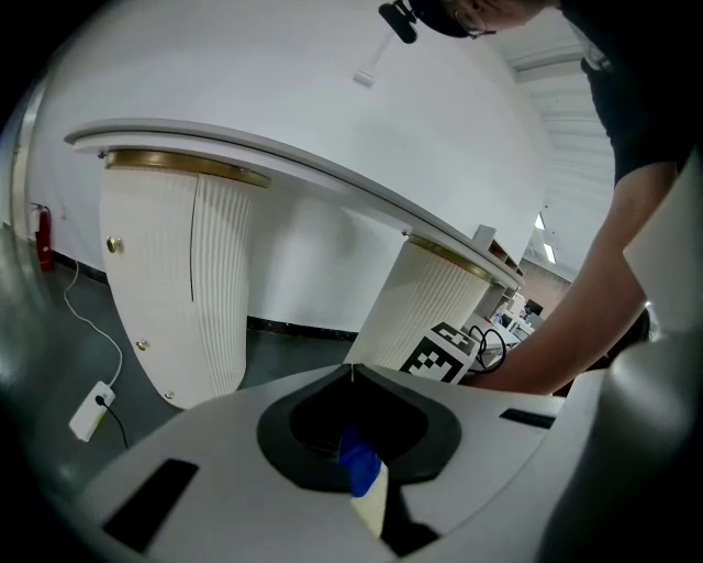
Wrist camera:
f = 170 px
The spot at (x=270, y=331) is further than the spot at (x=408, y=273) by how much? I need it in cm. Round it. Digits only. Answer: 43
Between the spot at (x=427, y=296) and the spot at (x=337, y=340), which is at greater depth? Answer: spot at (x=337, y=340)
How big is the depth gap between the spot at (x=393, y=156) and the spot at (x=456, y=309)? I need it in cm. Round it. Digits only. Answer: 21
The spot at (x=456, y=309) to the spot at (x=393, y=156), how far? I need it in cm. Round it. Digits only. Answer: 67
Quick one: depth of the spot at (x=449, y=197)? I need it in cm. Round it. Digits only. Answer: 76
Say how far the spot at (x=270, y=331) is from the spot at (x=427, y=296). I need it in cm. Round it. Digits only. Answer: 83
